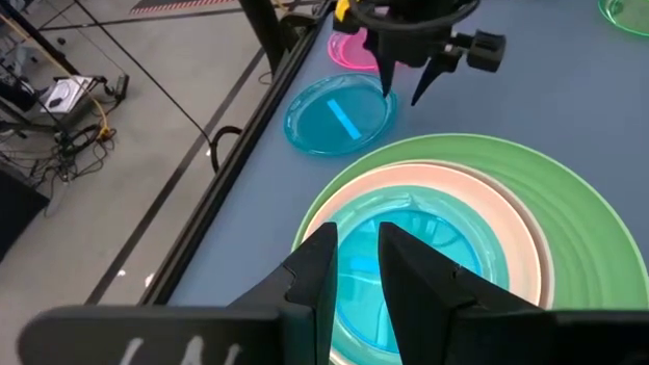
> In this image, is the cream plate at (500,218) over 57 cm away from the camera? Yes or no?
No
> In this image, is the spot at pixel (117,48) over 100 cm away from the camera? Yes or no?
Yes
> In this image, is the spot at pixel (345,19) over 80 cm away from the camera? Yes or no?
No
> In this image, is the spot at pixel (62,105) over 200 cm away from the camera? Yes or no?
Yes
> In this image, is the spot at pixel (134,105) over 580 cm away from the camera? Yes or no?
No
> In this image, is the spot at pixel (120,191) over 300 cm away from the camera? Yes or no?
No
